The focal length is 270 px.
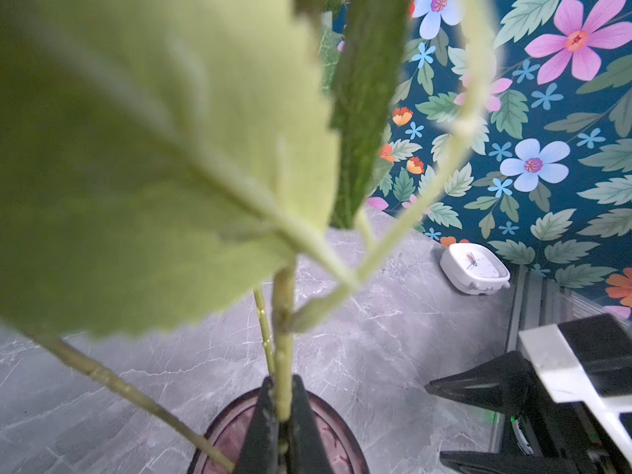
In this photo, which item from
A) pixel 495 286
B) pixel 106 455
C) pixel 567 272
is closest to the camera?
pixel 106 455

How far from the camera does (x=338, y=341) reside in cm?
41.0

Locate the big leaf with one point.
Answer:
[106,164]

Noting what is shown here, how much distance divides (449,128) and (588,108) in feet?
0.572

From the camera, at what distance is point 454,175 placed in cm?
57.8

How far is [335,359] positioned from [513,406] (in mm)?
202

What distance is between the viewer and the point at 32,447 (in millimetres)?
252

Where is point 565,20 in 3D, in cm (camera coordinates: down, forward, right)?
(-27.0, 40.0, 32.9)

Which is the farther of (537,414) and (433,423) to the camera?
(433,423)

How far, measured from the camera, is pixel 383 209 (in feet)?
2.318

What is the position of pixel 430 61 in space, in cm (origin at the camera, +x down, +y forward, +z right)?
(-28.8, 49.6, 19.7)

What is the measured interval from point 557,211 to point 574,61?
22.2cm

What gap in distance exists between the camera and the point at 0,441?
248 millimetres

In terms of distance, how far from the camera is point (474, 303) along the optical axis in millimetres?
510

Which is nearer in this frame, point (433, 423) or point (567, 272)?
point (433, 423)

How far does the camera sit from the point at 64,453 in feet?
0.841

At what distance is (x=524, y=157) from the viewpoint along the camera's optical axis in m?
0.504

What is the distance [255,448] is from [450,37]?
583 millimetres
